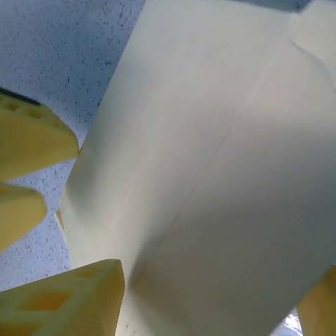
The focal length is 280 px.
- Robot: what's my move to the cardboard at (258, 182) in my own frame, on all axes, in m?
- Right by 0.014 m, up by 0.035 m, back by 0.000 m.
